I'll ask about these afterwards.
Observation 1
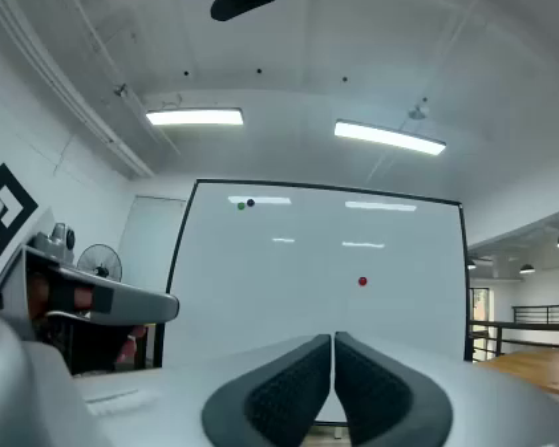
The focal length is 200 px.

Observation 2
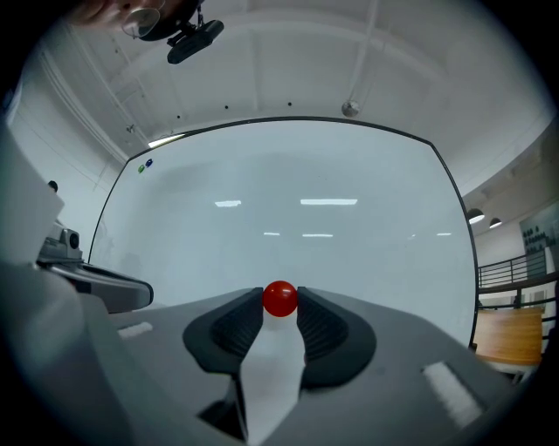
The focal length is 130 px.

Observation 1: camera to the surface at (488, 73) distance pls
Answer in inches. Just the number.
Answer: 45.3
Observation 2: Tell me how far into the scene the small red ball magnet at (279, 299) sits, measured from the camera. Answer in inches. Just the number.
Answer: 4.0
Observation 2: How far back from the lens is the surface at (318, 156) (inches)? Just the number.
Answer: 8.8
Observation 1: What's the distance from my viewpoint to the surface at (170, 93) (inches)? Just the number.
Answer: 91.6
